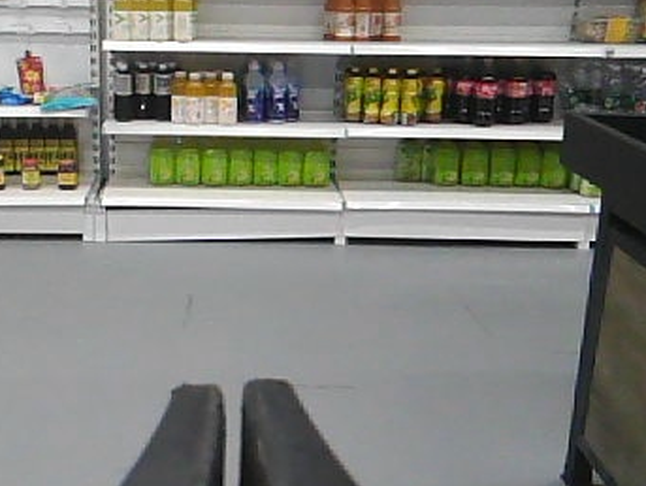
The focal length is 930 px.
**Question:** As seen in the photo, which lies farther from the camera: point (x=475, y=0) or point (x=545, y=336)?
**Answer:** point (x=475, y=0)

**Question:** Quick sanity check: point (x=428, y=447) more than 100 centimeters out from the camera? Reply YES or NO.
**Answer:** YES.

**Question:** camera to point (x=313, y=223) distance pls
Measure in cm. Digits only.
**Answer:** 341

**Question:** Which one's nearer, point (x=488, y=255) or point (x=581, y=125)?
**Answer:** point (x=581, y=125)

